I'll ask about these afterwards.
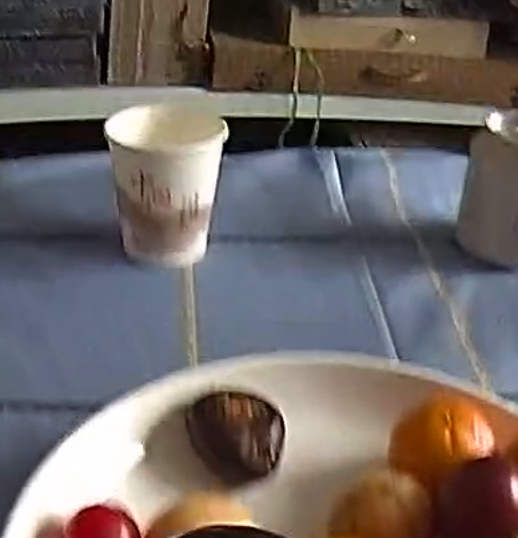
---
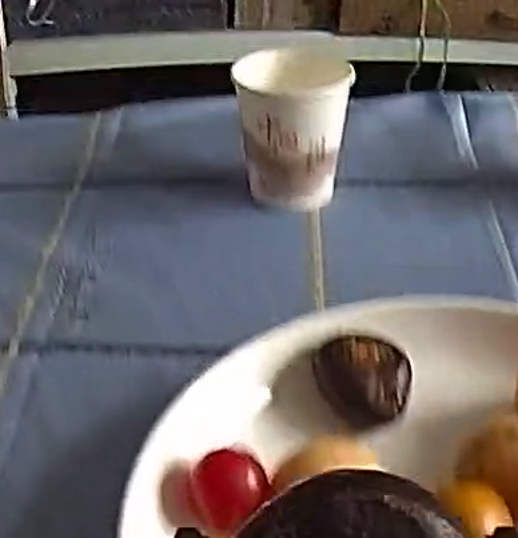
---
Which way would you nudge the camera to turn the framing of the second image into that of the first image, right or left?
right
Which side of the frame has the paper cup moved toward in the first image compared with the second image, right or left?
left
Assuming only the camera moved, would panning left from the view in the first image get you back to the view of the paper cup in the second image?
yes
